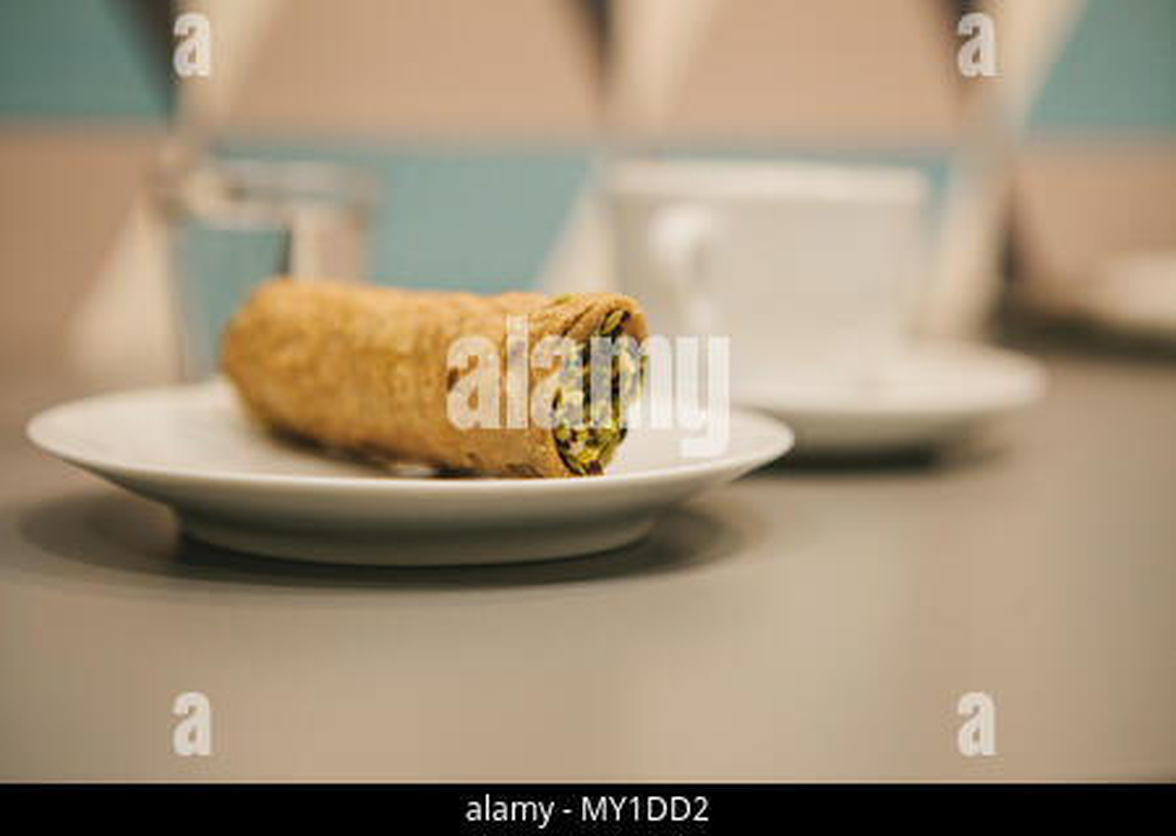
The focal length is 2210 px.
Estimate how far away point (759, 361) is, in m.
0.59
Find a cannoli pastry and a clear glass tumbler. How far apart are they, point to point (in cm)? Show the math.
Cannoli pastry: pixel (424, 374), depth ≈ 46.8 cm
Clear glass tumbler: pixel (254, 239), depth ≈ 61.5 cm
Offset across the image ≈ 7.1 cm
Depth offset = 61.5 - 46.8 = 14.7 cm
Straight-line distance = sqrt(offset across the image^2 + depth offset^2) = sqrt(7.1^2 + 14.7^2) = 16.3 cm
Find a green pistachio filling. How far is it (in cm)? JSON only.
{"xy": [597, 398], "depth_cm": 44.8}
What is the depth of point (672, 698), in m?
0.39
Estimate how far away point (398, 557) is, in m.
0.45
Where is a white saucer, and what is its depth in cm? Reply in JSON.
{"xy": [364, 497], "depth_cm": 42.1}
